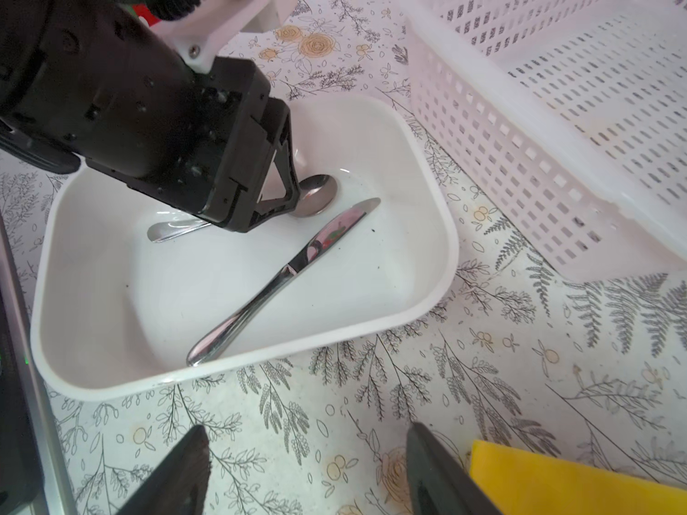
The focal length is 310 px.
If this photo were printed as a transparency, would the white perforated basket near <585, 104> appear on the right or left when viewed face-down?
Left.
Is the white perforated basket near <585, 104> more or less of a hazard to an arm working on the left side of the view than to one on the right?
Less.
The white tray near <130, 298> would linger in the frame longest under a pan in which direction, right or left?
Left.
